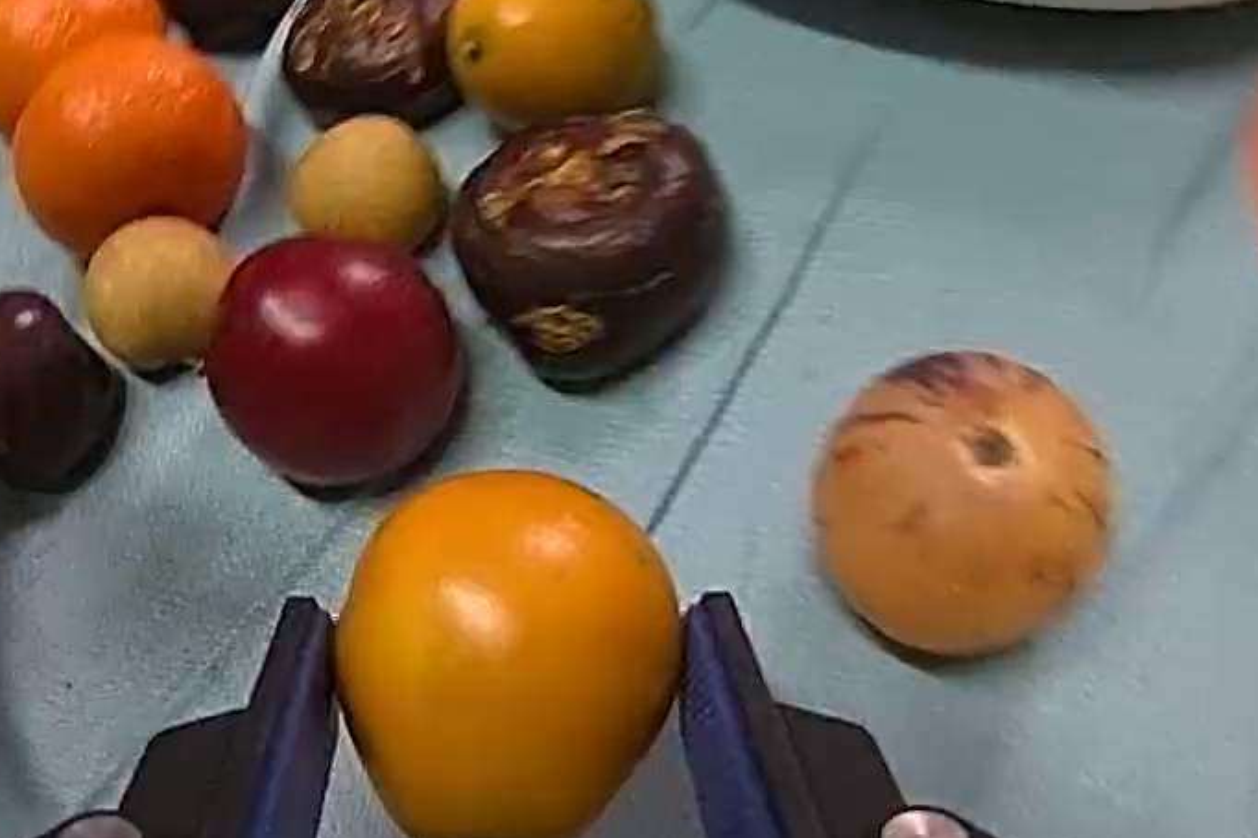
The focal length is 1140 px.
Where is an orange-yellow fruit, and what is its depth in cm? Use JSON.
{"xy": [510, 661], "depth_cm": 10.4}
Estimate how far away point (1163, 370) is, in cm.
16.6
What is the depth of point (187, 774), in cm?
9.0
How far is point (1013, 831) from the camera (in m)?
0.135
